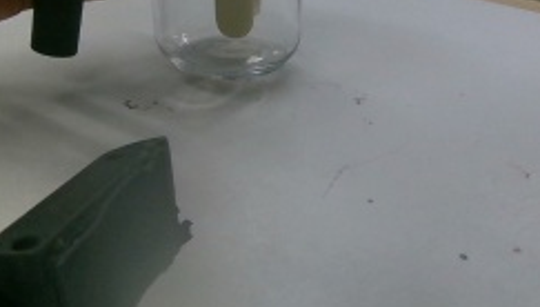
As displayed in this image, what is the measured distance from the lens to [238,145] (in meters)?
0.25

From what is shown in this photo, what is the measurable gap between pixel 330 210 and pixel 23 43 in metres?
0.28

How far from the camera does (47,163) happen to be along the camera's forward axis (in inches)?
9.87

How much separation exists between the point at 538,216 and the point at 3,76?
322 mm

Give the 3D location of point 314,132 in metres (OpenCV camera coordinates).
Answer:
(0.024, -0.011, 0.255)

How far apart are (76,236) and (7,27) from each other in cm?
39.2

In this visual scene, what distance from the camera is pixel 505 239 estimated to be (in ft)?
0.60

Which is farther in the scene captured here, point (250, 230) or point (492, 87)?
point (492, 87)

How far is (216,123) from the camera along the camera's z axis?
0.27 metres

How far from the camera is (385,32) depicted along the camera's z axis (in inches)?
14.12

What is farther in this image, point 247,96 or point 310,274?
point 247,96

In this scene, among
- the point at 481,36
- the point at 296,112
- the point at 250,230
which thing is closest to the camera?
the point at 250,230

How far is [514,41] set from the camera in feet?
1.10

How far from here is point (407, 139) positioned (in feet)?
0.80

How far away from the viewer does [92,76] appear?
325 mm

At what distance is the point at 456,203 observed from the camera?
7.96 inches

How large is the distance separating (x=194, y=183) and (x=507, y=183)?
14.3cm

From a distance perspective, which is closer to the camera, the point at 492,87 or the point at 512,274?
the point at 512,274

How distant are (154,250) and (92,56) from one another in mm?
292

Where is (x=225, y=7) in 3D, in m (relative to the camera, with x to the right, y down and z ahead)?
(-0.022, -0.075, 0.252)

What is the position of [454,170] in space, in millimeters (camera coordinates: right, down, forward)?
(87, 8, 220)

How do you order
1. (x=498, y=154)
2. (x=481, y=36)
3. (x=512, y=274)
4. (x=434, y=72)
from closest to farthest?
1. (x=512, y=274)
2. (x=498, y=154)
3. (x=434, y=72)
4. (x=481, y=36)

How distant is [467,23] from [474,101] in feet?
0.42
